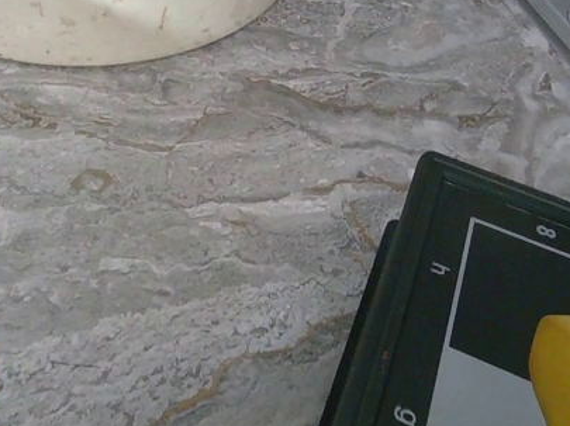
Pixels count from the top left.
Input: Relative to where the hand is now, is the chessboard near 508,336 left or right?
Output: right
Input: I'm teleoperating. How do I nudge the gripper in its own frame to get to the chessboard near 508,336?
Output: 0.061 metres to the right, 0.029 metres down and 0.031 metres forward
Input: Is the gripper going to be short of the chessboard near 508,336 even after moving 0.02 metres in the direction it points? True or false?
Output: true
